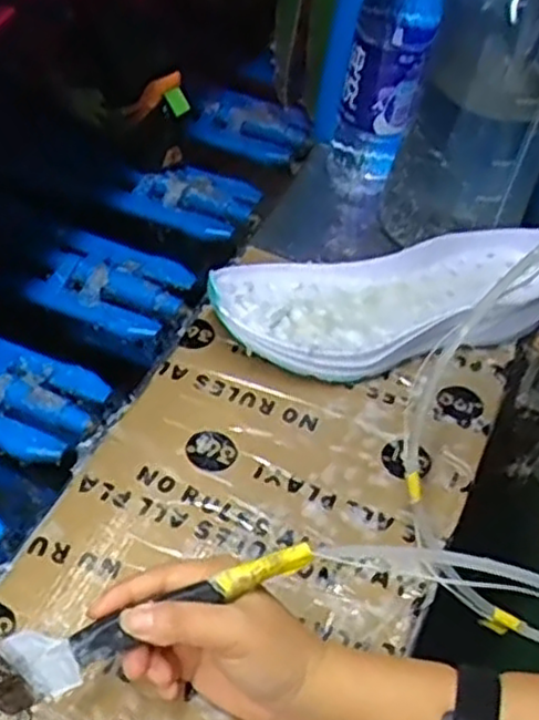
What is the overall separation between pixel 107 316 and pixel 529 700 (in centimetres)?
43.5

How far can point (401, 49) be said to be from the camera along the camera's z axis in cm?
69.3

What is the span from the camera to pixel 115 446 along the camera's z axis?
1.720 ft

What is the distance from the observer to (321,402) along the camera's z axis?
0.579m

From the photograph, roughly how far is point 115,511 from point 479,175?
1.280ft

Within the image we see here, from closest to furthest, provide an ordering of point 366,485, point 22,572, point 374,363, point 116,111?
point 22,572, point 366,485, point 374,363, point 116,111

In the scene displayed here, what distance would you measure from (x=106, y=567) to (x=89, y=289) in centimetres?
28.6

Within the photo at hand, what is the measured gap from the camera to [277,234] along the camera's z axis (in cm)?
71.3

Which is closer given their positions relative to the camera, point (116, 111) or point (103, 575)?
point (103, 575)

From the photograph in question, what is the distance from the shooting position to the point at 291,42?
0.806 metres

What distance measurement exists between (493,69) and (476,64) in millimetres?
13

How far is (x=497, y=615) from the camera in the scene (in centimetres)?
49.7

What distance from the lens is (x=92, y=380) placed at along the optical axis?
2.020ft

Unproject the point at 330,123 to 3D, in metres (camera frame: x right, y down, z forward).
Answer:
(0.053, -0.207, 0.753)

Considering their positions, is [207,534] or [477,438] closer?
[207,534]

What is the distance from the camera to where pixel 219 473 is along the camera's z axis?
1.724 ft

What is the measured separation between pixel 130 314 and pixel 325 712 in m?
0.385

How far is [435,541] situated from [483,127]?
1.051ft

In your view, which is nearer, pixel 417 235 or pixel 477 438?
pixel 477 438

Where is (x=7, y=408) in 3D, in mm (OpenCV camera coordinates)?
(-196, 37, 591)

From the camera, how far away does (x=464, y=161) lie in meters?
0.653

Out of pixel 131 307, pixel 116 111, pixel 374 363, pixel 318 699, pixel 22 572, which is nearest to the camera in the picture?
pixel 318 699

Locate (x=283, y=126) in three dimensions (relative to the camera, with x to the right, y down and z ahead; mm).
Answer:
(14, -242, 890)
